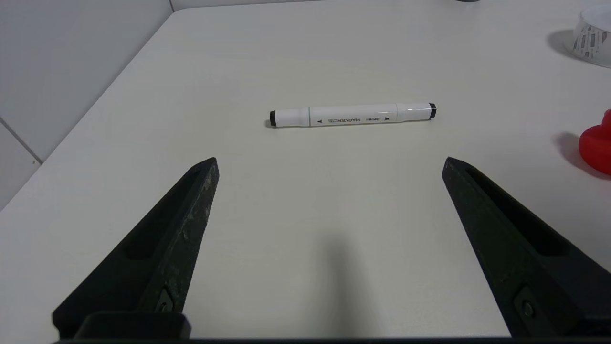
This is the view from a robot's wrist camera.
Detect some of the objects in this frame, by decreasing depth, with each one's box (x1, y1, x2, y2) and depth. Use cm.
- white marker pen: [270, 103, 437, 127], 27.7 cm
- red plastic object: [579, 109, 611, 175], 22.5 cm
- black object: [53, 158, 611, 344], 6.9 cm

